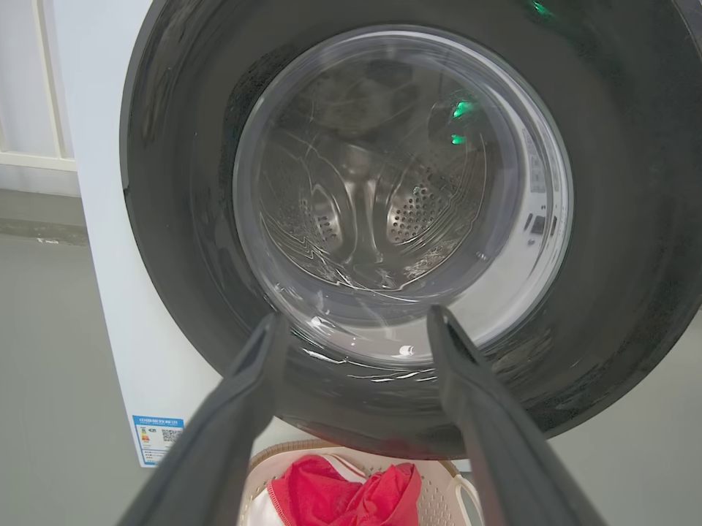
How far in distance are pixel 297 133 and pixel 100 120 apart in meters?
0.167

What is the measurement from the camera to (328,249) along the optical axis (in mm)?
406

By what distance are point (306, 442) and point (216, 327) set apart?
0.644 feet

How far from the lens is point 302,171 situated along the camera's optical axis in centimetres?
36.2

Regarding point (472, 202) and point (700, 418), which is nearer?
point (472, 202)

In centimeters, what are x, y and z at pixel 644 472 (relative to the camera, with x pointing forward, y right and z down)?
(61.0, 53.6, 38.5)

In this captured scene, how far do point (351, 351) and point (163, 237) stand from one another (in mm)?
218

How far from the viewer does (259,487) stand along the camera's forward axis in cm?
41.8

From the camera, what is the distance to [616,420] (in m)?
0.719

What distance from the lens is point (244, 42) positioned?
10.40 inches

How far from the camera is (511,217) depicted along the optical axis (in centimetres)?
37.8

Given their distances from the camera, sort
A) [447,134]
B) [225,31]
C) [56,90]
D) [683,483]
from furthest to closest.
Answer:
[56,90] → [683,483] → [447,134] → [225,31]

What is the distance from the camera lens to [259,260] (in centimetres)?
38.0

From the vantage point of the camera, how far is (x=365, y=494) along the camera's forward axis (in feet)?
1.155

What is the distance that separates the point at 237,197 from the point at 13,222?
1.052 metres

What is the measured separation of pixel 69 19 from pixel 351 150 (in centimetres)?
24.6

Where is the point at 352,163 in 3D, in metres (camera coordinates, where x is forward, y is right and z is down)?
(0.365, 0.002, -0.103)

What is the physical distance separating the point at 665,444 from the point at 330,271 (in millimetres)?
791

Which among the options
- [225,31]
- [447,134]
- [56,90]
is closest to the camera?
[225,31]

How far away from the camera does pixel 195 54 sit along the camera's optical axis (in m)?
0.261

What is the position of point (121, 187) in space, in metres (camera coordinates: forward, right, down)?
(0.329, -0.210, -0.070)

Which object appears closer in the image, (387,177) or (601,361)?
(601,361)
